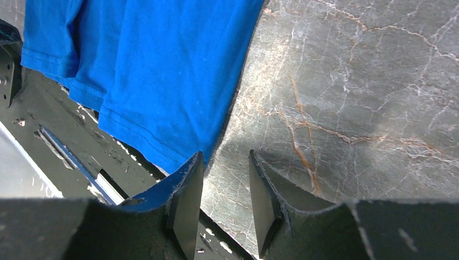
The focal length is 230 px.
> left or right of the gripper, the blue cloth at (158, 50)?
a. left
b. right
a. left
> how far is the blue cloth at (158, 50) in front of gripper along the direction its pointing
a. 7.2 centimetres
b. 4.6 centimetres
a. 7.2 centimetres
